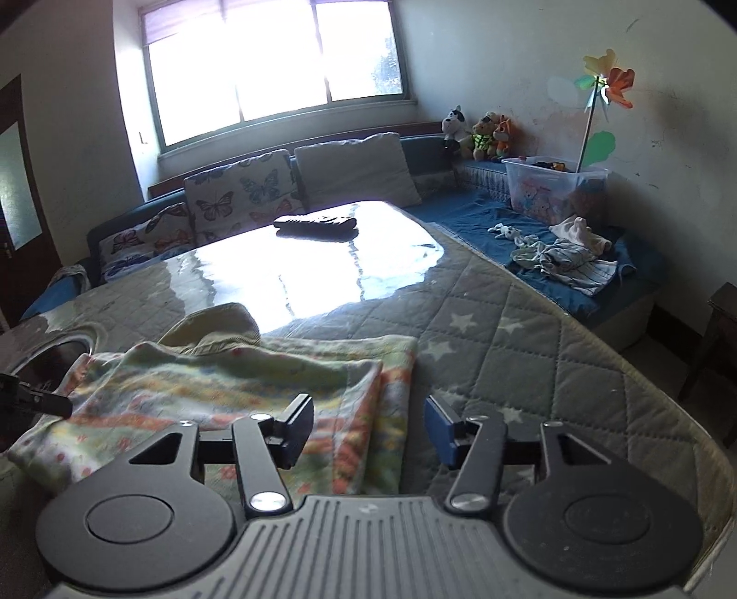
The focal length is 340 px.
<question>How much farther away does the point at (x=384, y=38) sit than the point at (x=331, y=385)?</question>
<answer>1.95 m.</answer>
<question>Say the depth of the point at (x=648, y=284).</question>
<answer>0.85 m.</answer>
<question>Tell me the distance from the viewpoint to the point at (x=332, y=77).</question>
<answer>2.23 m.</answer>
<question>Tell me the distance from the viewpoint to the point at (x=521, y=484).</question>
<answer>0.13 m.</answer>
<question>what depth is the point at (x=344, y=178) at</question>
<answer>1.71 m.</answer>
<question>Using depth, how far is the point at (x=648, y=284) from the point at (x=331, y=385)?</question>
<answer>1.17 m.</answer>
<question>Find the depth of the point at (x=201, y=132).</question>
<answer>2.15 m.</answer>
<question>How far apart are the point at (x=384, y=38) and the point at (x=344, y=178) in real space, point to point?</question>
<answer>1.68 m.</answer>
